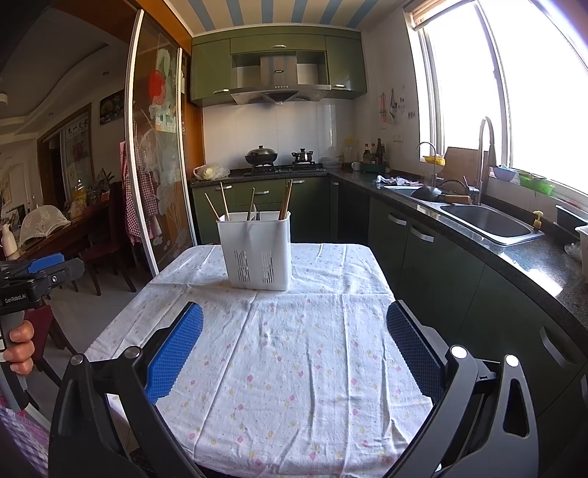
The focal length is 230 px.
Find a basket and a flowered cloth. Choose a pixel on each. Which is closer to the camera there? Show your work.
Basket: pixel (256, 248), depth ≈ 44.4 cm
Flowered cloth: pixel (297, 382), depth ≈ 26.9 cm
Depths: 26.9 < 44.4
Closer: flowered cloth
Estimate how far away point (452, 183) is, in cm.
99.6
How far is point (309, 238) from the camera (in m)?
2.25
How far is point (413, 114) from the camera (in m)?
1.35
